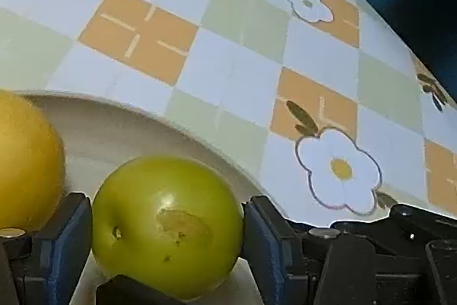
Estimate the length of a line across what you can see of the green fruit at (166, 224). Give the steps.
Real size ≈ 3.7 cm
Edge pixels: (146, 285), (188, 159)
Size in the image = √((188 − 146)² + (285 − 159)²) = 133 px
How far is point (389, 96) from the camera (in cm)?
36.2
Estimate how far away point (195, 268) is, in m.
0.143
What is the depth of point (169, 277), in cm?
14.2
